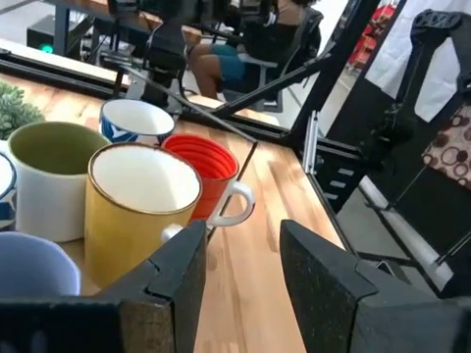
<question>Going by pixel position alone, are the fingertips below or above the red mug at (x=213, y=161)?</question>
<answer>Below</answer>
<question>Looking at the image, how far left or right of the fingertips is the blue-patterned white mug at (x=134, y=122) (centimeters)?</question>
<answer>10.6 cm to the left</answer>
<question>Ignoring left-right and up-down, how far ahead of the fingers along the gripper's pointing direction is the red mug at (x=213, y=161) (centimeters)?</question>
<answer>Roughly 25.6 cm</answer>
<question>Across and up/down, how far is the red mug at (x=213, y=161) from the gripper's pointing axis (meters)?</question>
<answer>0.017 m to the left / 0.051 m down</answer>
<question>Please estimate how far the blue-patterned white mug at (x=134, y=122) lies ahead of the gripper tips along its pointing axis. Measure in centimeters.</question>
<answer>Roughly 26.3 cm</answer>
